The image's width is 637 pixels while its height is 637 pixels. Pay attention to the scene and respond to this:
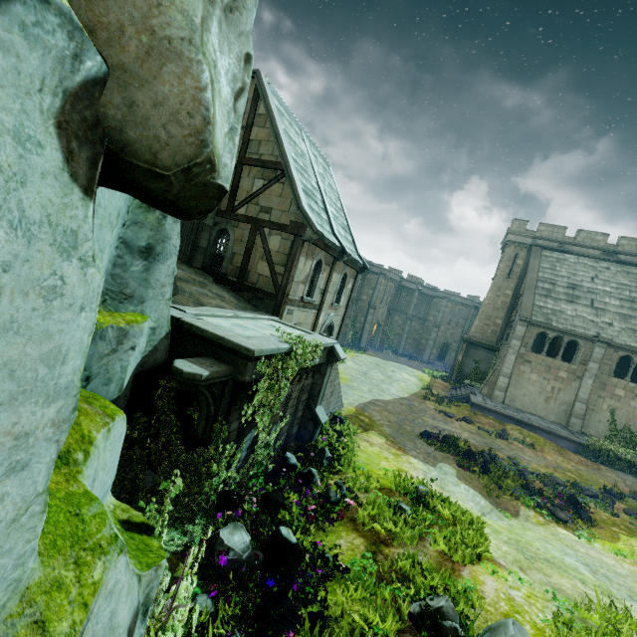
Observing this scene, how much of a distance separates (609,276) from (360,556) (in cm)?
3140

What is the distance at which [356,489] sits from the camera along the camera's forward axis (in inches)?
341

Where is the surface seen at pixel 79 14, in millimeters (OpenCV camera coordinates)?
(-1540, -1956, 2049)

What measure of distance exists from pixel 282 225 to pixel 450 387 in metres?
23.1

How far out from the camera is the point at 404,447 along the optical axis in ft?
44.9

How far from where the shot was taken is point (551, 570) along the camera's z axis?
23.7 feet

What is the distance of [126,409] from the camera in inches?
339

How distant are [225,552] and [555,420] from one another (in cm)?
2591

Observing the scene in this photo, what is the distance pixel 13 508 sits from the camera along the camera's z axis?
87.8 inches

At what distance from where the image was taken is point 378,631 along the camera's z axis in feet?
15.5

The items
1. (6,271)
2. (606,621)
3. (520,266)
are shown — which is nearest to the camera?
(6,271)

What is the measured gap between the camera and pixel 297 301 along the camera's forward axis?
14.0 m

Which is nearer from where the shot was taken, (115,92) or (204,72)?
(115,92)

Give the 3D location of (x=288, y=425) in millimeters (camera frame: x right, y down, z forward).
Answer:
(-1029, 3627, 10797)

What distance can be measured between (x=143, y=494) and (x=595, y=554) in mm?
12582

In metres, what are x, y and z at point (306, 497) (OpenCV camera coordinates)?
(-0.31, 4.46, 7.96)

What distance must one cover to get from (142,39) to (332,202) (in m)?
17.0

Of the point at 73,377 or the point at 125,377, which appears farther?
the point at 125,377

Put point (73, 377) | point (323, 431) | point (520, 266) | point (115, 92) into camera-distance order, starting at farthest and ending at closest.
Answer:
point (520, 266)
point (323, 431)
point (73, 377)
point (115, 92)

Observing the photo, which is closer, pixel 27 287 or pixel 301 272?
pixel 27 287

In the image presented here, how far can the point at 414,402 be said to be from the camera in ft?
72.0

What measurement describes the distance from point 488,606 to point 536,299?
83.5 ft

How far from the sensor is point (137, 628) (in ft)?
11.7
